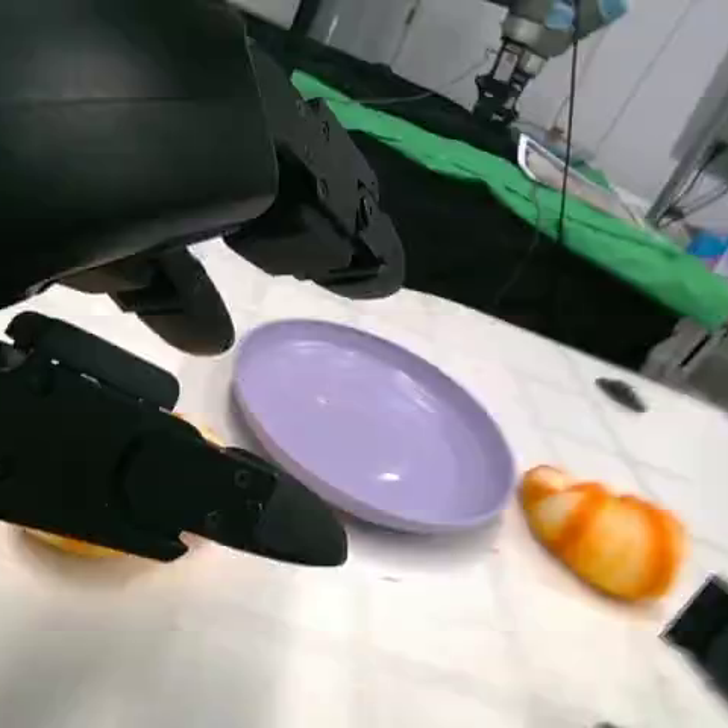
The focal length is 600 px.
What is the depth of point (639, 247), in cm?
90.0
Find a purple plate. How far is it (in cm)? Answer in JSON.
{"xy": [363, 420], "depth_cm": 41.5}
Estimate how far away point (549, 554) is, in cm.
37.3
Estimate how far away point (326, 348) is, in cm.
45.6
